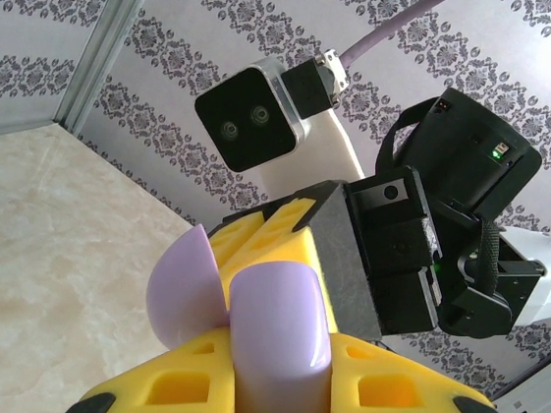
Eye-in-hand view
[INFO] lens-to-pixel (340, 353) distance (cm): 7.6
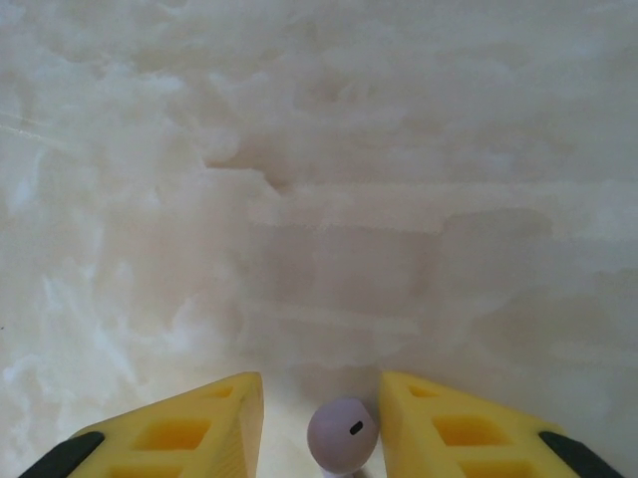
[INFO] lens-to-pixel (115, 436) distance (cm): 6.3
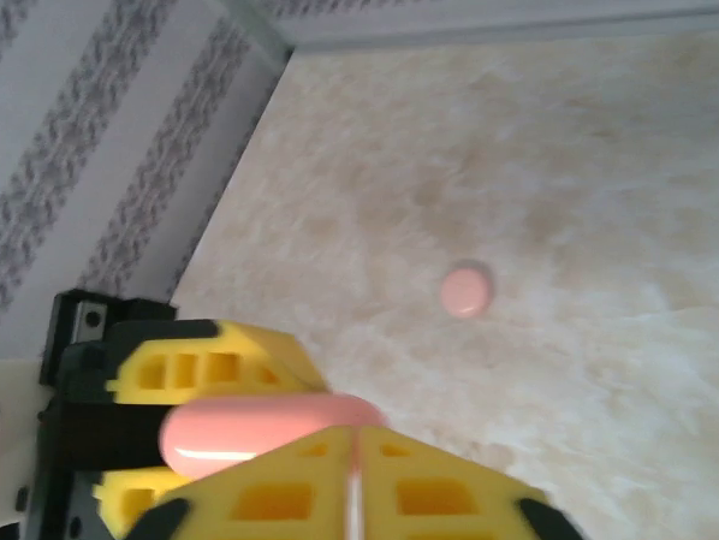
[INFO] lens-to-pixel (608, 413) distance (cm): 36.2
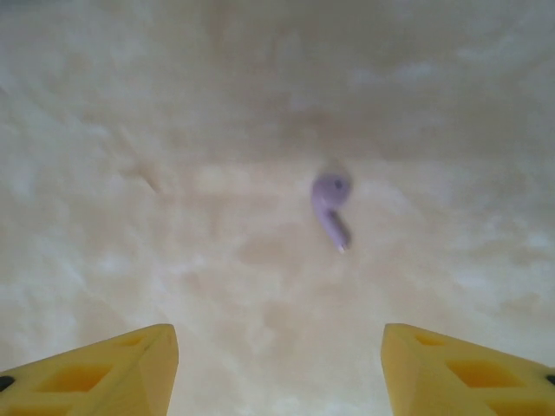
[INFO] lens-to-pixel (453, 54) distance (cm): 13.8
